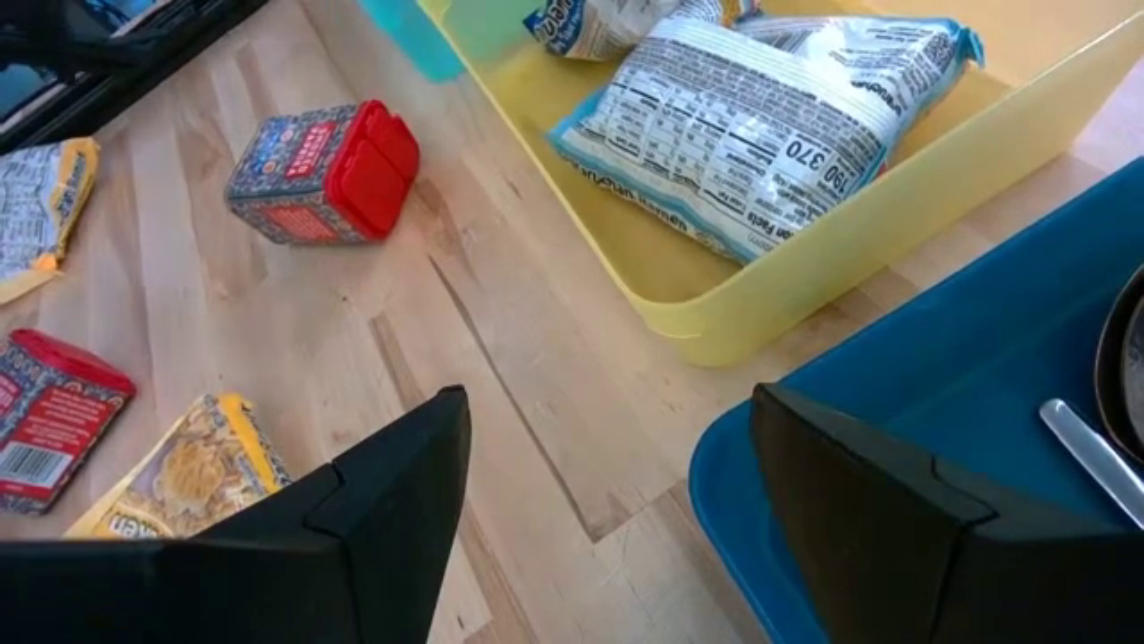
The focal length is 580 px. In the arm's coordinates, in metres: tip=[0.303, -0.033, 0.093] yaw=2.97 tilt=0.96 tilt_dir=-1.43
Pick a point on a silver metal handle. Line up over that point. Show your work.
Silver metal handle: pixel (1085, 444)
Going straight down, the gripper lands at: (675, 469)
Gap right in the image ~ 0.101 m
Gap up in the image ~ 0.012 m
Image right, in the arm's axes = (cos(yaw), sin(yaw)) = (cos(2.97), sin(2.97)) = (-0.985, 0.171)
Image up, in the arm's axes = (-sin(yaw), cos(yaw)) = (-0.171, -0.985)
Move = gap right * image right + gap up * image up = 0.101 * (-0.985, 0.171) + 0.012 * (-0.171, -0.985) = (-0.102, 0.005) m
New position = tip + move = (0.303, -0.033) + (-0.102, 0.005) = (0.201, -0.028) m
Length of the move = sqrt((-0.102)**2 + 0.005**2) = 0.102 m
Lined up to begin with (within 0.02 m)? 0.102 >= 0.02, so no
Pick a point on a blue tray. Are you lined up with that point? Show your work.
Blue tray: pixel (948, 372)
Going straight down, the gripper lands at: (675, 469)
Gap right in the image ~ 0.074 m
Gap up in the image ~ 0.037 m
Image right, in the arm's axes = (cos(yaw), sin(yaw)) = (cos(2.97), sin(2.97)) = (-0.985, 0.171)
Image up, in the arm's axes = (-sin(yaw), cos(yaw)) = (-0.171, -0.985)
Move = gap right * image right + gap up * image up = 0.074 * (-0.985, 0.171) + 0.037 * (-0.171, -0.985) = (-0.079, -0.024) m
New position = tip + move = (0.303, -0.033) + (-0.079, -0.024) = (0.224, -0.057) m
Length of the move = sqrt((-0.079)**2 + (-0.024)**2) = 0.083 m
Lined up (within 0.02 m)? 0.083 >= 0.02, so no
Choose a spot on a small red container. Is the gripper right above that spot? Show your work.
Small red container: pixel (324, 176)
Going straight down, the gripper lands at: (675, 469)
Gap right in the image ~ -0.162 m
Gap up in the image ~ 0.163 m
Image right, in the arm's axes = (cos(yaw), sin(yaw)) = (cos(2.97), sin(2.97)) = (-0.985, 0.171)
Image up, in the arm's axes = (-sin(yaw), cos(yaw)) = (-0.171, -0.985)
Move = gap right * image right + gap up * image up = -0.162 * (-0.985, 0.171) + 0.163 * (-0.171, -0.985) = (0.132, -0.188) m
New position = tip + move = (0.303, -0.033) + (0.132, -0.188) = (0.435, -0.221) m
Length of the move = sqrt(0.132**2 + (-0.188)**2) = 0.230 m
Lined up (within 0.02 m)? 0.230 >= 0.02, so no
